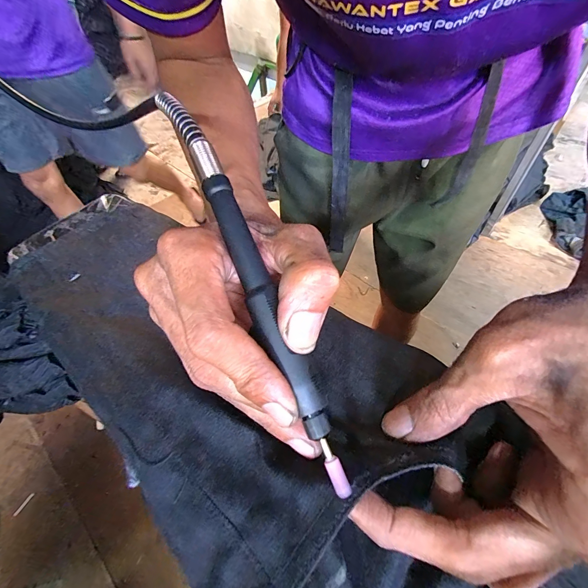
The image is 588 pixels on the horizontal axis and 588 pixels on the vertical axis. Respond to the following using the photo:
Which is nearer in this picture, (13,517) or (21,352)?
(21,352)

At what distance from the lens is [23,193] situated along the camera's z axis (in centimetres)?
161.4

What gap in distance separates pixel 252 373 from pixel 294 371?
0.018 meters

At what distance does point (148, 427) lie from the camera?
174 millimetres

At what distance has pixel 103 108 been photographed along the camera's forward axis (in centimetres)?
95.0

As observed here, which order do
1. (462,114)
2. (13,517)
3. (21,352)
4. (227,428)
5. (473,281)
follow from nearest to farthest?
(227,428), (462,114), (21,352), (13,517), (473,281)

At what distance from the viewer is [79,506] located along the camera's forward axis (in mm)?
977

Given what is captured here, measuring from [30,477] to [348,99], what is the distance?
4.485ft

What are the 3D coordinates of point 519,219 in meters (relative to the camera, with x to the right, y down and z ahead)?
(1.267, -0.420, 1.809)

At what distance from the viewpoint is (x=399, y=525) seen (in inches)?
4.95

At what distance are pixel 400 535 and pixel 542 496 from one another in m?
0.053

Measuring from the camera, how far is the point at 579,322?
0.122m

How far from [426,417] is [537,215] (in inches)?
83.20

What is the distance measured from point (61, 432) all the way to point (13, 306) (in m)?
0.690

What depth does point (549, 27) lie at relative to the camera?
0.230 meters

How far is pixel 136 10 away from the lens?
0.249 metres

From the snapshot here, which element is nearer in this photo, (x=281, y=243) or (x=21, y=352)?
(x=281, y=243)

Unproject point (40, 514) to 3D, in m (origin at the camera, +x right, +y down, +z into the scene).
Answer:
(-0.760, 0.659, 0.958)

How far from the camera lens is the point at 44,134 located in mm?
1046

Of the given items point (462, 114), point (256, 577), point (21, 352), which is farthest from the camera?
point (21, 352)

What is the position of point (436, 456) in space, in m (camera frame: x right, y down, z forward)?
(0.063, 0.072, 0.143)

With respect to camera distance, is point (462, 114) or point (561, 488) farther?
point (462, 114)

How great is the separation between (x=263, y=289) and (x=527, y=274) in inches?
65.14
